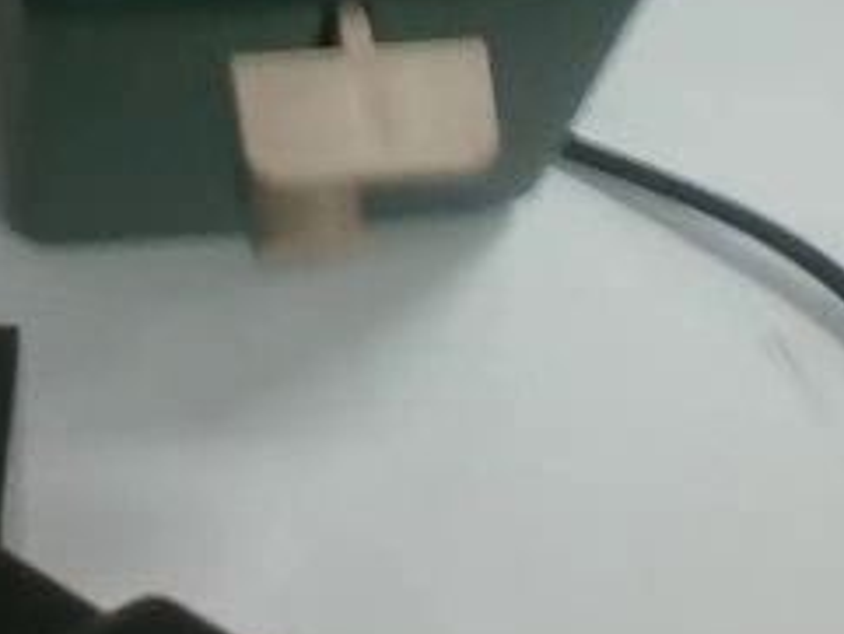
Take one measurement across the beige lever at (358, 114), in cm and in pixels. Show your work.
Actual size: about 5.4 cm
Endpoints: (246, 161), (489, 61)
Size in pixels = sqrt((489 - 246)^2 + (161 - 61)^2) = 263 px
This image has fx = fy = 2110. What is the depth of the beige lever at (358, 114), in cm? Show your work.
Depth = focal length * actual size / size in pixels = 2110 * 5.4 / 263 = 43.3 cm
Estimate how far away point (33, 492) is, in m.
0.522
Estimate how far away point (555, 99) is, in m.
0.483
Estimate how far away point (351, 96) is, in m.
0.415
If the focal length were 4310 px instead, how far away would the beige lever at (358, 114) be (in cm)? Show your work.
Depth = focal length * actual size / size in pixels = 4310 * 5.4 / 263 = 88.5 cm
